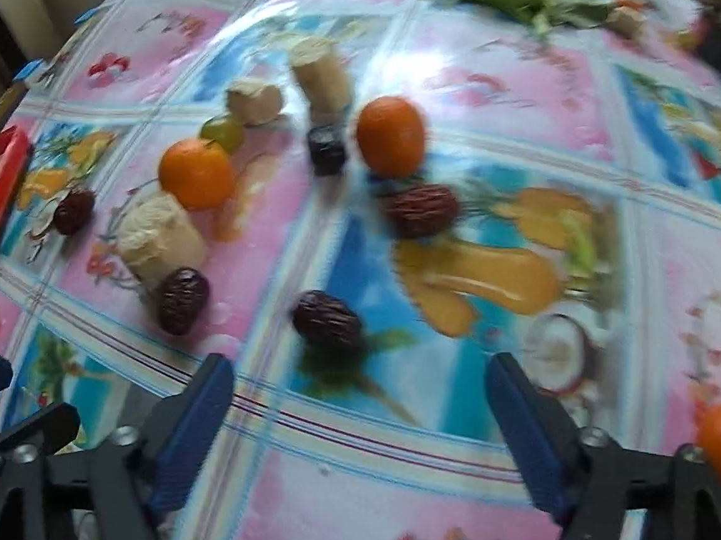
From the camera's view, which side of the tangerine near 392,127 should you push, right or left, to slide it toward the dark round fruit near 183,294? right
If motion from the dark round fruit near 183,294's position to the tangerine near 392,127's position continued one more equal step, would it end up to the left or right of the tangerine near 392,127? right
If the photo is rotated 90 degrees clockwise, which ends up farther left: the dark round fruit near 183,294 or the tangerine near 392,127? the dark round fruit
